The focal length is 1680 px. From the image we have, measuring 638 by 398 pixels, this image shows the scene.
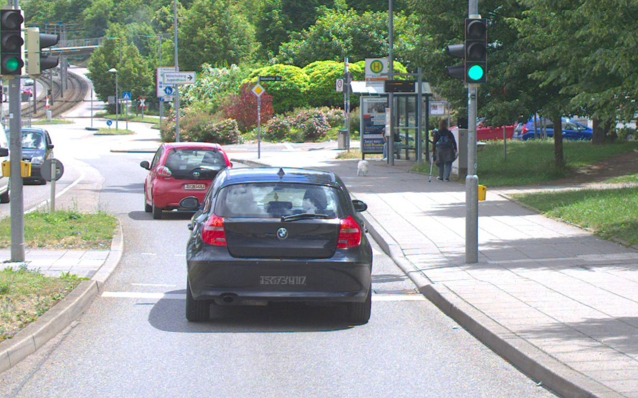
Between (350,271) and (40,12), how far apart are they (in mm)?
8260

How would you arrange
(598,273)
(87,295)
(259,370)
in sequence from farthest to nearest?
1. (598,273)
2. (87,295)
3. (259,370)

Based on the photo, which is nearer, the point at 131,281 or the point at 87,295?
the point at 87,295

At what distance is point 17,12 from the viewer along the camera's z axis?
67.4ft

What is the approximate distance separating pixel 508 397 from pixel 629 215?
1617cm

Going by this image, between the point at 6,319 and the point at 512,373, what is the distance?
444 centimetres

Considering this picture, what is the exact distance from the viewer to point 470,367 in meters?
12.7

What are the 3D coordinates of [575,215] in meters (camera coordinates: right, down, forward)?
(4.39, 0.27, 28.69)

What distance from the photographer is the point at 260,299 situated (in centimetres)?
1438

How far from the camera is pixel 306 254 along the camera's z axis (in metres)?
14.4

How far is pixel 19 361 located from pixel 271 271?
9.75ft

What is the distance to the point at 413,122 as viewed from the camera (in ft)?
199

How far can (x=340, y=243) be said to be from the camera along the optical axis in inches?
567

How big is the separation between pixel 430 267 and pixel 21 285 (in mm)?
6192

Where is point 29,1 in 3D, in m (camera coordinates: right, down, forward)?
(-3.58, -2.43, 20.76)

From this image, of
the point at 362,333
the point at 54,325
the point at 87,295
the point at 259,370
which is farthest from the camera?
the point at 87,295

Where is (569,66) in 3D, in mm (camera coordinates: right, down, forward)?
(6003, -3153, 40029)

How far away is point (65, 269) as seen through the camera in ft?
66.7

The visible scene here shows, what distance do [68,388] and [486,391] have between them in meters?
2.85

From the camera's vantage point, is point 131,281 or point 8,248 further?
point 8,248

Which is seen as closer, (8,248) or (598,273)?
(598,273)

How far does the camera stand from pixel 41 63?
69.4ft

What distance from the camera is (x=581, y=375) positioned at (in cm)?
1130
